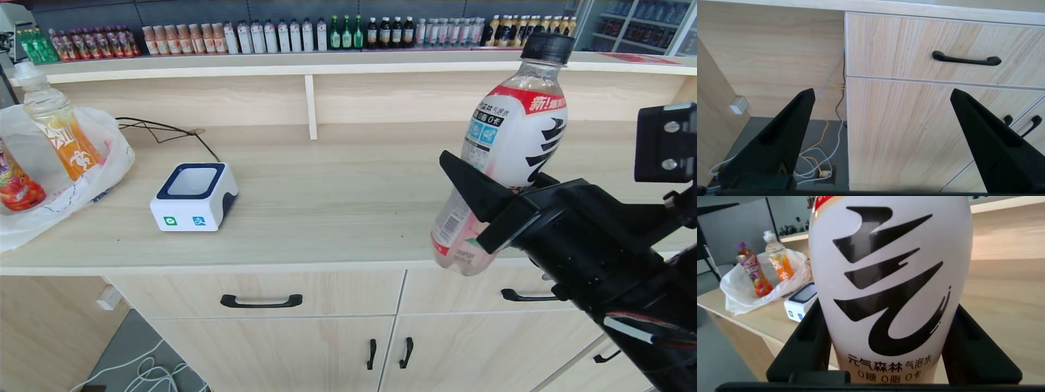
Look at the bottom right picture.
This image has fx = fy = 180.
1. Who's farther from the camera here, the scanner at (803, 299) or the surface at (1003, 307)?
The scanner at (803, 299).
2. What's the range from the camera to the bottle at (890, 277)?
Approximately 6.0cm.
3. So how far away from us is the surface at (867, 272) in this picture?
Approximately 6.0cm.
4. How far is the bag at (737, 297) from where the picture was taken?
Approximately 69.2cm.
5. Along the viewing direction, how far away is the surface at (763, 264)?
Approximately 77.3cm.
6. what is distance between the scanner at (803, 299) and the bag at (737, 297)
Approximately 40.2cm.
